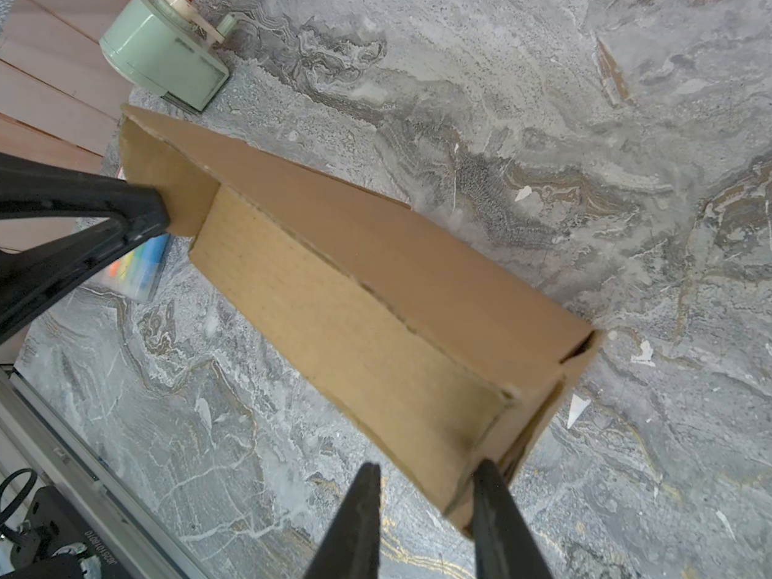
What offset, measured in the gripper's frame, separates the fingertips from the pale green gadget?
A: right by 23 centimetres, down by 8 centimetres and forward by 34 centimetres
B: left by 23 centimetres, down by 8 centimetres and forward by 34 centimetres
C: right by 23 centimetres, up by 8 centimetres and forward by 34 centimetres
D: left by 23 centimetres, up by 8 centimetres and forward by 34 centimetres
D

